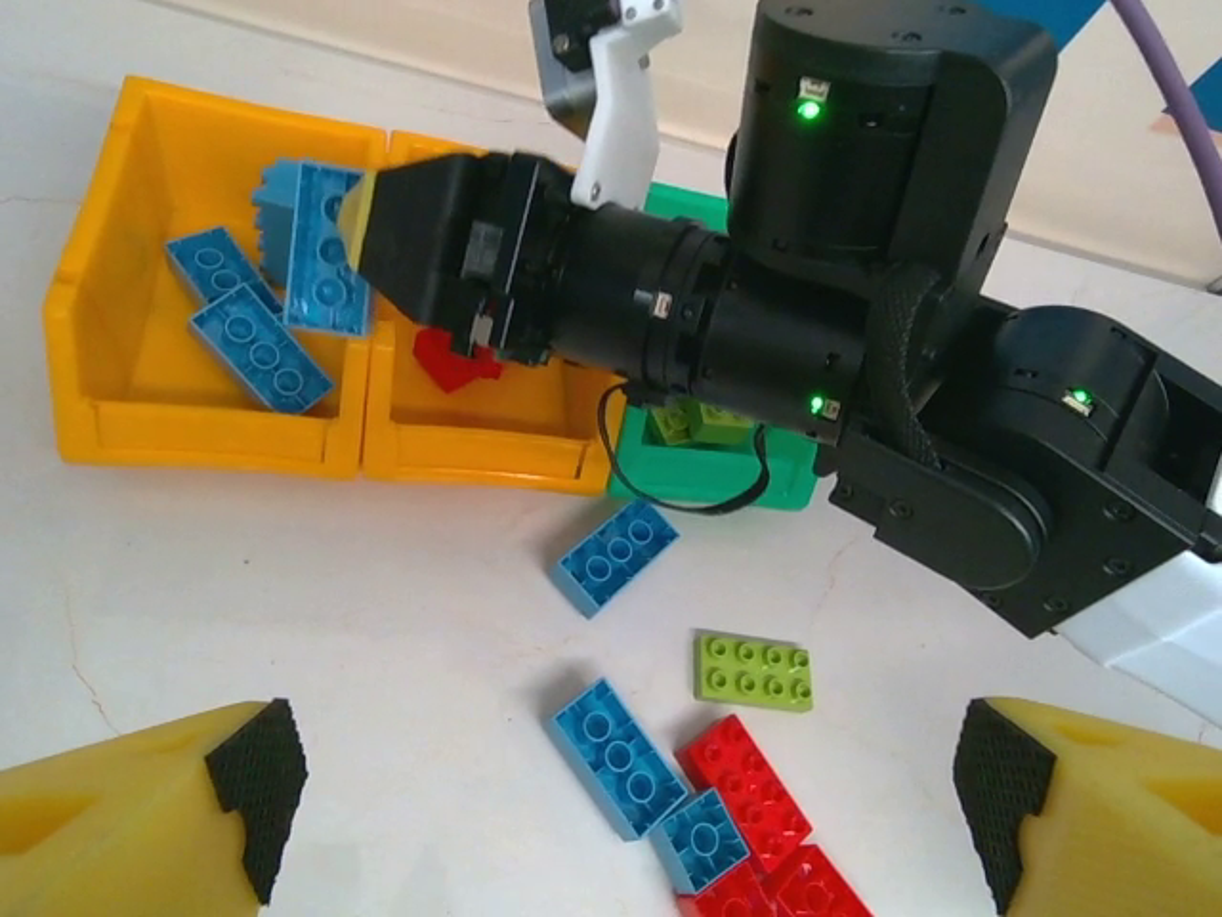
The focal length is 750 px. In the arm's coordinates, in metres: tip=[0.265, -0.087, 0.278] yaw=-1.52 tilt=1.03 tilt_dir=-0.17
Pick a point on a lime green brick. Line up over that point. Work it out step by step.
Lime green brick: at (701, 423)
Where the gripper would land: (405, 858)
Gap right in the picture ≈ 0.129 m
Gap up in the picture ≈ 0.216 m
Picture right, in the arm's axes = (cos(yaw), sin(yaw)) = (cos(-1.52), sin(-1.52)) = (0.051, -0.999)
Picture up, in the arm's axes = (-sin(yaw), cos(yaw)) = (0.999, 0.051)
Move = gap right × picture right + gap up × picture up = 0.129 × (0.051, -0.999) + 0.216 × (0.999, 0.051) = (0.222, -0.118) m
New position = tip + move = (0.265, -0.087) + (0.222, -0.118) = (0.487, -0.205) m
Length of the move = √(0.222² + (-0.118)²) = 0.251 m
Lined up before the move (within 0.02 m)? 0.251 ≥ 0.02, so no
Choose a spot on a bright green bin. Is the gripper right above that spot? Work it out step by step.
Bright green bin: at (659, 472)
Where the gripper would land: (405, 858)
Gap right in the picture ≈ 0.099 m
Gap up in the picture ≈ 0.173 m
Picture right, in the arm's axes = (cos(yaw), sin(yaw)) = (cos(-1.52), sin(-1.52)) = (0.051, -0.999)
Picture up, in the arm's axes = (-sin(yaw), cos(yaw)) = (0.999, 0.051)
Move = gap right × picture right + gap up × picture up = 0.099 × (0.051, -0.999) + 0.173 × (0.999, 0.051) = (0.178, -0.090) m
New position = tip + move = (0.265, -0.087) + (0.178, -0.090) = (0.443, -0.177) m
Length of the move = √(0.178² + (-0.090)²) = 0.199 m
Lined up (within 0.02 m)? 0.199 ≥ 0.02, so no
